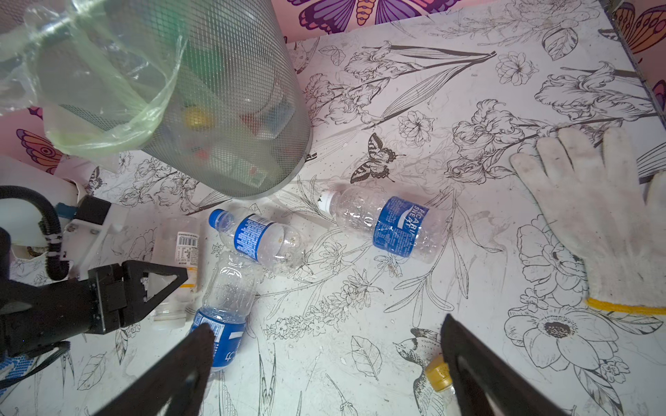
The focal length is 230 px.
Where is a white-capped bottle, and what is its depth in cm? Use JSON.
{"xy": [389, 225], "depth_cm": 27.3}
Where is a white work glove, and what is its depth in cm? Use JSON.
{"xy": [594, 216], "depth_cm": 27.6}
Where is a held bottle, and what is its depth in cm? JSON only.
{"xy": [178, 252], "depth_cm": 37.3}
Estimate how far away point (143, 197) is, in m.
0.462
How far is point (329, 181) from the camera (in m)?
0.379
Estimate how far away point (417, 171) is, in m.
0.350
